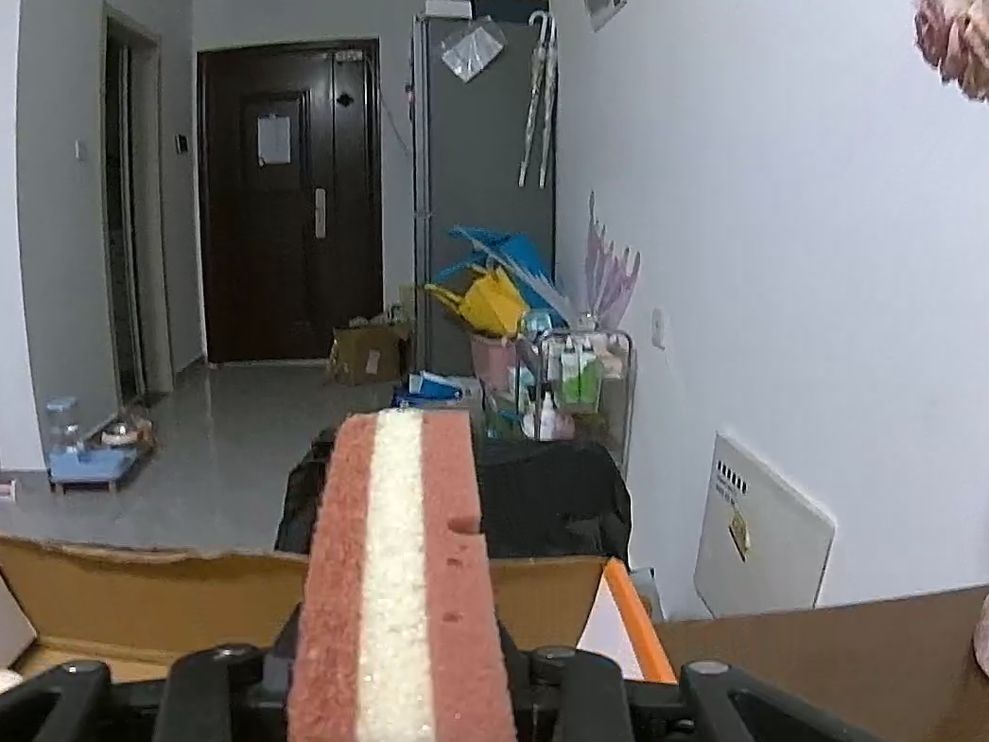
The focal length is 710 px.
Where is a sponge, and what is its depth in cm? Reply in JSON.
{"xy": [401, 716], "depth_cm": 8.8}
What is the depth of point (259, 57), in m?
4.005
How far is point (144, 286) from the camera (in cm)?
362.1
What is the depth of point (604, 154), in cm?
194.6
